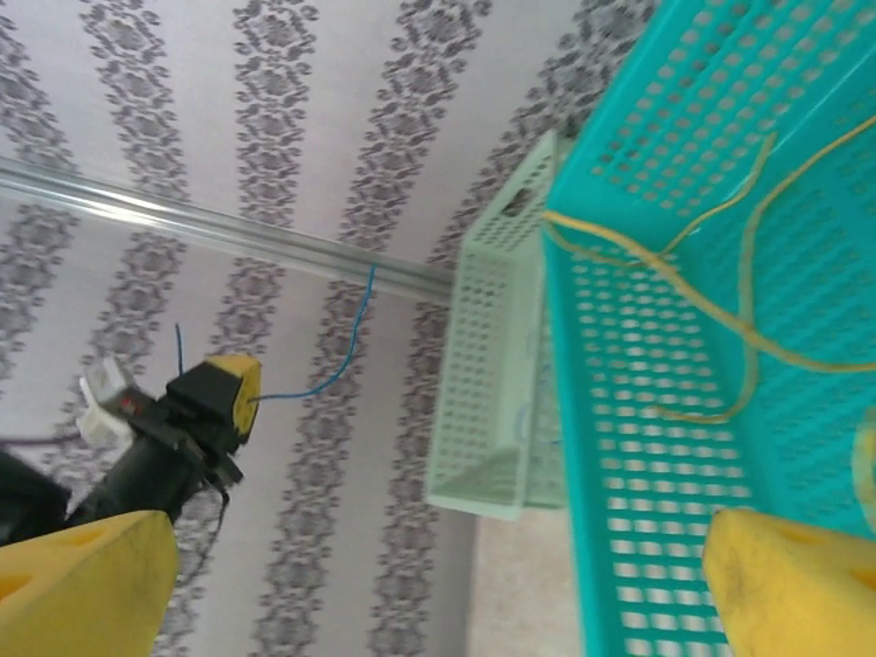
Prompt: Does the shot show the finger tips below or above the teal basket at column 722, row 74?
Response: below

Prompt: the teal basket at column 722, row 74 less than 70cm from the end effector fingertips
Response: yes

